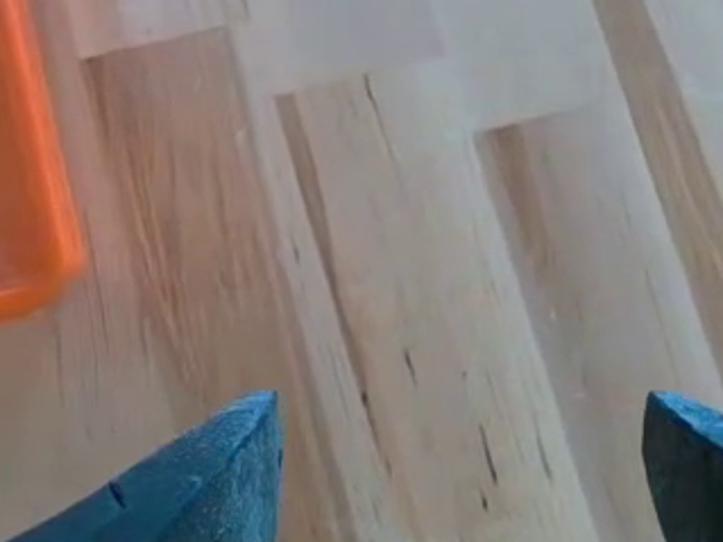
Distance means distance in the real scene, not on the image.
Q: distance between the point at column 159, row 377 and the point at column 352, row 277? Best guess: 2.1 inches.
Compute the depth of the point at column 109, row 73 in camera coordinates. Looks like 7.5 inches.
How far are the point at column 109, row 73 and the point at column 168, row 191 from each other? Approximately 1.3 inches.
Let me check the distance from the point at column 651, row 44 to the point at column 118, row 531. That's roughly 7.4 inches.
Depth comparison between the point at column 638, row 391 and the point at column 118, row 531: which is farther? It's the point at column 638, row 391.
